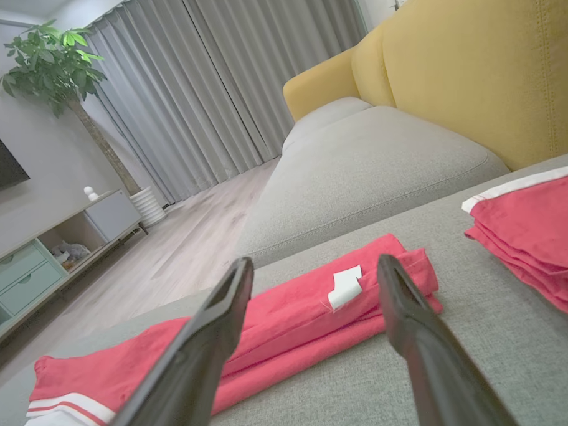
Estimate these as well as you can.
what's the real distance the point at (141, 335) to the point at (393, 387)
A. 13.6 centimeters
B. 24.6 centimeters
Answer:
B. 24.6 centimeters
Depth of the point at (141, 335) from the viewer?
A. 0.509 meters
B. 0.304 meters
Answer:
B. 0.304 meters
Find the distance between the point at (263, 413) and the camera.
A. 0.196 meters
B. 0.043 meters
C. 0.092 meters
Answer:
A. 0.196 meters
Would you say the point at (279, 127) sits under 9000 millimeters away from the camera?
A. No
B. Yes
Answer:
B. Yes
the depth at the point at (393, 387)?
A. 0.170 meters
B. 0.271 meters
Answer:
A. 0.170 meters
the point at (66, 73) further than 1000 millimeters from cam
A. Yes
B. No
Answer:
A. Yes
